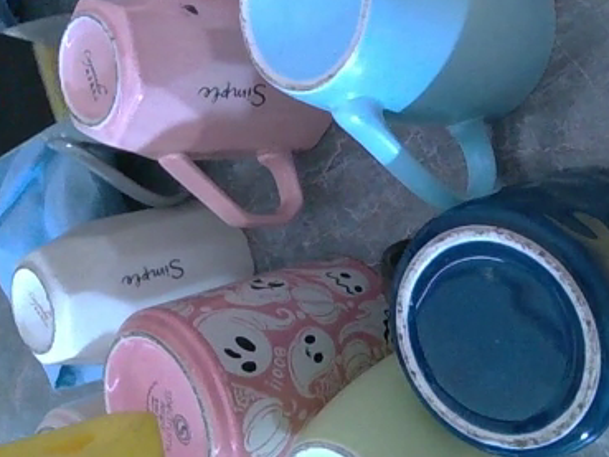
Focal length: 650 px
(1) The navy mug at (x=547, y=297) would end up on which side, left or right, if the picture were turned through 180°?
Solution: Left
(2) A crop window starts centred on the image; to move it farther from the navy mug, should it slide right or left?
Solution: Left
